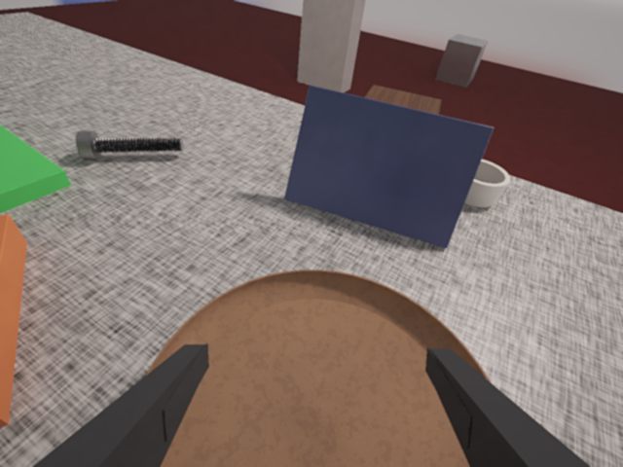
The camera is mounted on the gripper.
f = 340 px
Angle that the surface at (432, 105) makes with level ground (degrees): 0
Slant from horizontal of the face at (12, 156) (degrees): 0
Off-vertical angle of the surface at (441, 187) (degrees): 26
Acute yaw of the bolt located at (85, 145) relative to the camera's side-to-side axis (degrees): 12
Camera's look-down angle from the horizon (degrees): 42
